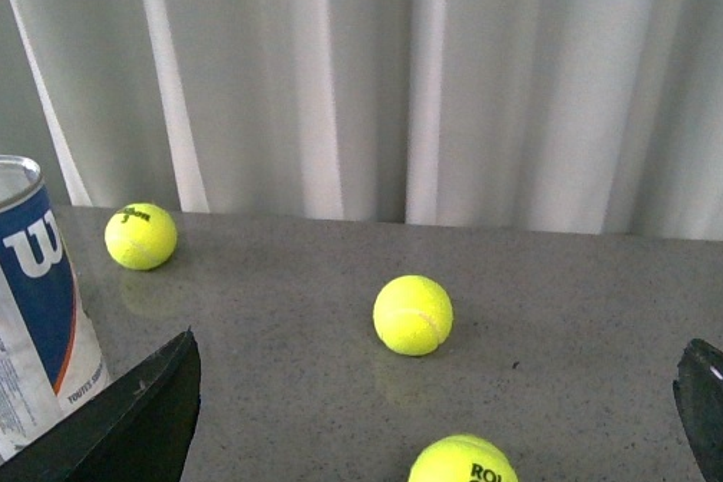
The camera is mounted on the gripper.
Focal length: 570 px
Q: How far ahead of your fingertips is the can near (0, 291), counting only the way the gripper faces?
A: around 0.155 m
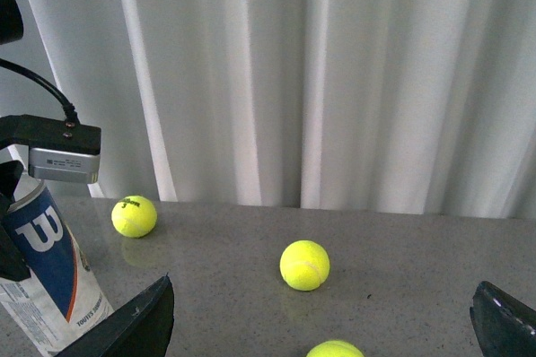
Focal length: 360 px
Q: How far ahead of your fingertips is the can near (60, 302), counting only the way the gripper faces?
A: around 0.137 m
